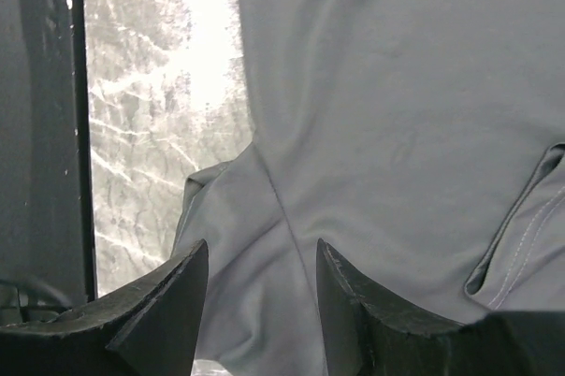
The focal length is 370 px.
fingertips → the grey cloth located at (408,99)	14.0 cm
